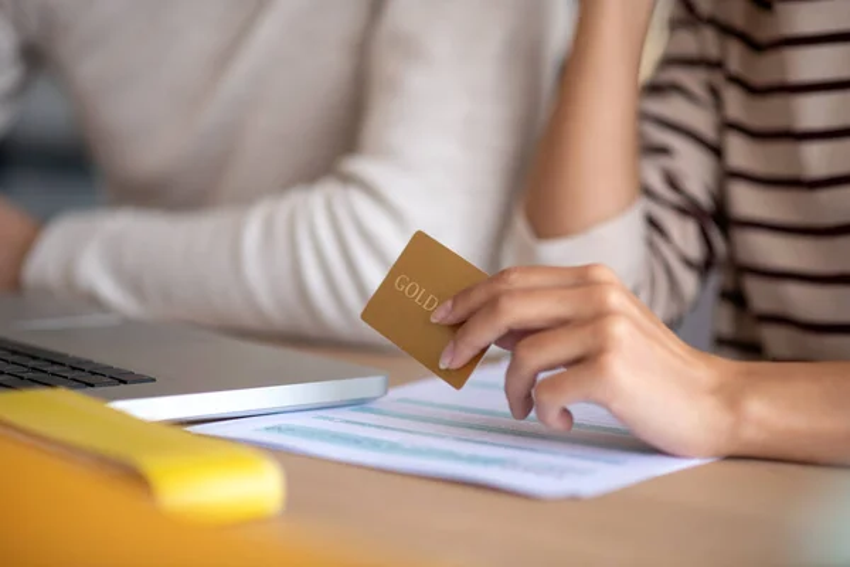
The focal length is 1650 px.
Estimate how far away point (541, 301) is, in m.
0.83
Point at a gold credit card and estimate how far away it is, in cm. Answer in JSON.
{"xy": [420, 301], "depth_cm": 86.1}
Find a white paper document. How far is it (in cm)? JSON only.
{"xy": [463, 441], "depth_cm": 82.8}
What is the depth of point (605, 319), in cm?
81.3
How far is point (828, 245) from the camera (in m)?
1.14
